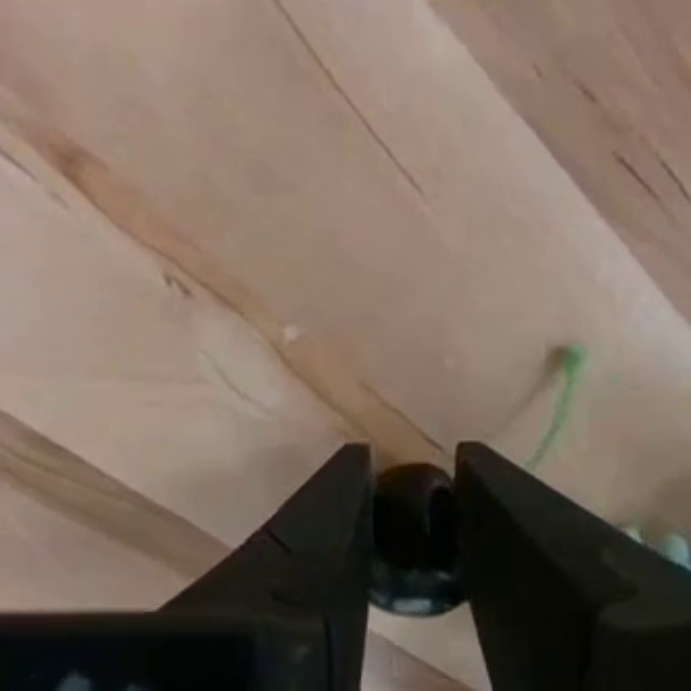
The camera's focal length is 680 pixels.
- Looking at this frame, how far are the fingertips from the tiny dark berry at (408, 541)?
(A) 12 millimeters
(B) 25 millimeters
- A
